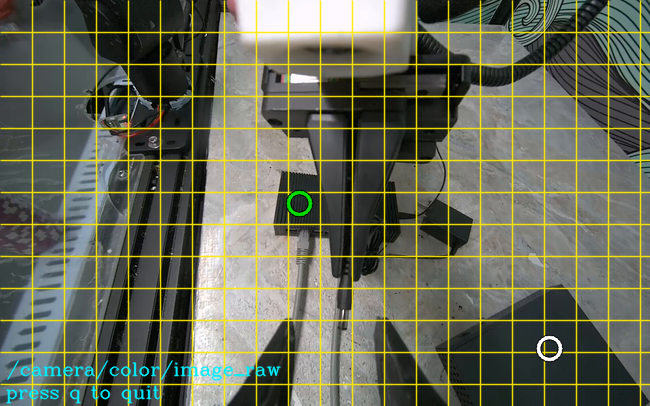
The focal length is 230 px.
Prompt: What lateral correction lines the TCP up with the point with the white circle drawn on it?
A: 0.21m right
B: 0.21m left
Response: A

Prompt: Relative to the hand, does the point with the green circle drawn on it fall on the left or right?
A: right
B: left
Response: B

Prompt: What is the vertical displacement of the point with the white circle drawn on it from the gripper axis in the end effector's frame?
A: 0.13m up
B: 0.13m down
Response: B

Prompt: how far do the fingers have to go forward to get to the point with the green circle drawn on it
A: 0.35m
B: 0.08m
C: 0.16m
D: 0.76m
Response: C

